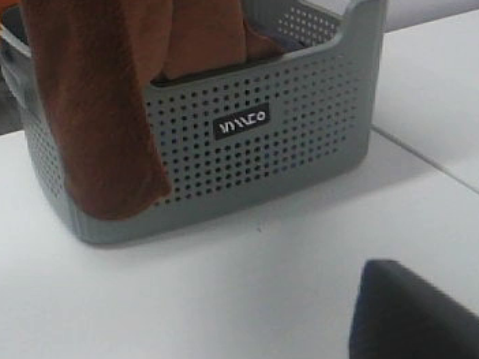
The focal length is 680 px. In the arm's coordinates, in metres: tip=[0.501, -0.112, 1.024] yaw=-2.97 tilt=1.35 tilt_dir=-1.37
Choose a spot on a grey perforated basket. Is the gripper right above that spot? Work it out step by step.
Grey perforated basket: pixel (249, 142)
Where the gripper would land: below the image
Offset right in the image ≈ 0.070 m
Offset up in the image ≈ 0.357 m
Image right, in the arm's axes = (cos(yaw), sin(yaw)) = (cos(-2.97), sin(-2.97)) = (-0.985, -0.171)
Image up, in the arm's axes = (-sin(yaw), cos(yaw)) = (0.171, -0.985)
Move = offset right × image right + offset up × image up = 0.070 × (-0.985, -0.171) + 0.357 × (0.171, -0.985) = (-0.008, -0.364) m
Goal = tip + move = (0.501, -0.112) + (-0.008, -0.364) = (0.493, -0.476) m
Length of the move = √((-0.008)² + (-0.364)²) = 0.364 m
Lined up (within 0.02 m)? 0.364 ≥ 0.02, so no
